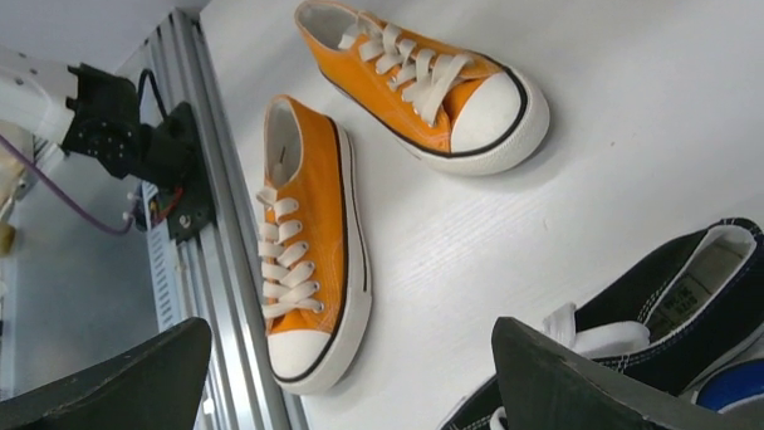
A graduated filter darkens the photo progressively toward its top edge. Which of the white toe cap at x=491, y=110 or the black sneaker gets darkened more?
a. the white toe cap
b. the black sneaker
a
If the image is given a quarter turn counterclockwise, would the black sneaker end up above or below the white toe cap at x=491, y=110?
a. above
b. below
a
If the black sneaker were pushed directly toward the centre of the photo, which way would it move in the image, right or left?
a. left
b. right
a
